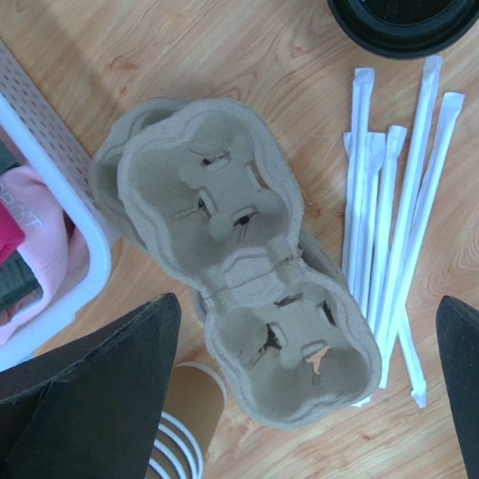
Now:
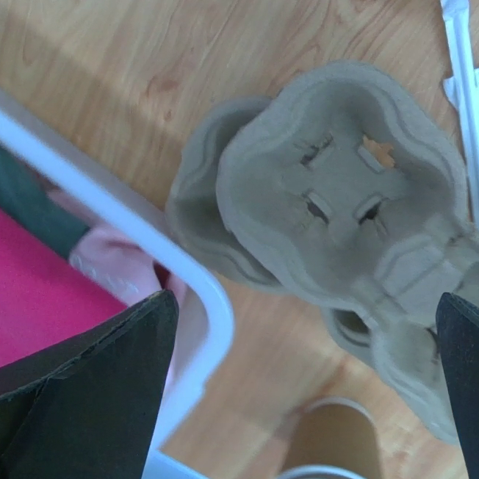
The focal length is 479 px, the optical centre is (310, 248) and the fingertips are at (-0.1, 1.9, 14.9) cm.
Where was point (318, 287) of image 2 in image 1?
[176, 264]
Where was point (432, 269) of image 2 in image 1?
[262, 276]
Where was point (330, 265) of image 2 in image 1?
[196, 250]
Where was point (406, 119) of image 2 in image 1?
[268, 158]
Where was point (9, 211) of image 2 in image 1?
out of view
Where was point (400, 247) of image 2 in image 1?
[243, 252]
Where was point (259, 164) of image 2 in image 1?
[160, 156]
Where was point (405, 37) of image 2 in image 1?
[325, 88]
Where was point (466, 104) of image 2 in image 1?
[355, 157]
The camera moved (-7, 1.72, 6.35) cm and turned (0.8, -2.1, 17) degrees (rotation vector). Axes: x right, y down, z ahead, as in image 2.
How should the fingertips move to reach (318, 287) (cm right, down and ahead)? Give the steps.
Match in image 1: (176, 264)
Lens distortion: small
Corrected for the turn = (176, 264) rotated by (-0.8, 2.1, -17) degrees = (206, 306)
Parallax in x = 206 − 318 = -112 px
Pixels from centre = 206 − 310 = -104 px
Depth = (focal length × move right − pixels from centre × move ahead) / parallax = (479 × (-7) − (-104) × 6.35) / (-112) = (-3353 − (-660.4)) / (-112) = -2692.6 / (-112) = 24.0 cm
Right of the camera = (x − centre x) × depth / focal length = (318 − 310) × 24.0 / 479 = 0.4 cm
Down from the camera = (y − centre y) × depth / focal length = (287 − 248) × 24.0 / 479 = 2.0 cm
From the fingertips = (right, down, depth) − fingertips = (0.4, 2.0, 24.0) − (-0.1, 1.9, 14.9) = (0.5, 0.1, 9.1) cm
Would closing now pinch that exact spot? no
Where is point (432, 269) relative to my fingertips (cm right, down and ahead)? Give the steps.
Match in image 1: (262, 276)
Lens distortion: small
Corrected for the turn = (262, 276) rotated by (-0.8, 2.1, -17) degrees = (291, 293)
Parallax in x = 291 − 432 = -141 px
Pixels from centre = 291 − 310 = -19 px
Depth = (focal length × move right − pixels from centre × move ahead) / parallax = (479 × (-7) − (-19) × 6.35) / (-141) = (-3353 − (-120.65)) / (-141) = -3232.35 / (-141) = 22.9 cm
Right of the camera = (x − centre x) × depth / focal length = (432 − 310) × 22.9 / 479 = 5.8 cm
Down from the camera = (y − centre y) × depth / focal length = (269 − 248) × 22.9 / 479 = 1.0 cm
From the fingertips = (right, down, depth) − fingertips = (5.8, 1.0, 22.9) − (-0.1, 1.9, 14.9) = (5.9, -0.9, 8.0) cm
Would closing now pinch that exact spot? no
